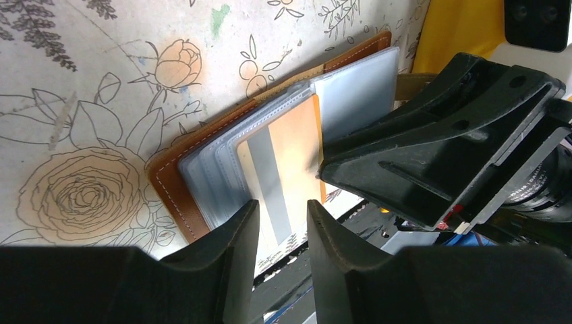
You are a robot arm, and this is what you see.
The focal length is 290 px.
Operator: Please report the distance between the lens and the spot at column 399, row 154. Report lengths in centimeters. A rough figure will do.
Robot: Roughly 17 centimeters.
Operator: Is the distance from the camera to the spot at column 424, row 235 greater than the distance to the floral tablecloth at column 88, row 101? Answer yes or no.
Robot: Yes.
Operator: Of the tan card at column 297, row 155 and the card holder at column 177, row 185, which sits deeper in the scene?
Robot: The tan card.
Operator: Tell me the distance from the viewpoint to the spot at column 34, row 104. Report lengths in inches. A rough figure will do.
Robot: Roughly 3 inches.
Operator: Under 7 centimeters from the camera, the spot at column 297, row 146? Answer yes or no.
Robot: No.
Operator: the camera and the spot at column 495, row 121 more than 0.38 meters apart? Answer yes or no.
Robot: No.
